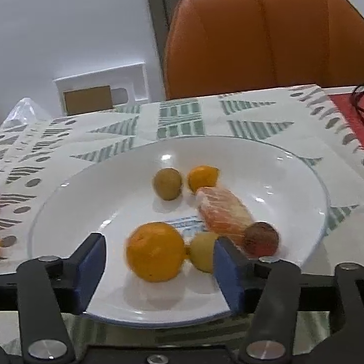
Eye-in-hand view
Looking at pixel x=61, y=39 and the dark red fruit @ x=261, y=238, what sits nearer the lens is the dark red fruit @ x=261, y=238.
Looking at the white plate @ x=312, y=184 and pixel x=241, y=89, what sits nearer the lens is the white plate @ x=312, y=184.
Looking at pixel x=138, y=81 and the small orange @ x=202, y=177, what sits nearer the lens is the small orange @ x=202, y=177.
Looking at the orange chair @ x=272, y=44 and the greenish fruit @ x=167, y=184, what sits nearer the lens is the greenish fruit.
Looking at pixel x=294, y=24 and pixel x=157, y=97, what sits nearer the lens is pixel x=294, y=24.
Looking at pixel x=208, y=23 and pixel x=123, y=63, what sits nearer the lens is pixel x=208, y=23.
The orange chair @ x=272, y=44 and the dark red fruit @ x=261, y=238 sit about 64.8 cm from each other.
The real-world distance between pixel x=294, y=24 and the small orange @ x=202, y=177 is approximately 59.3 cm.
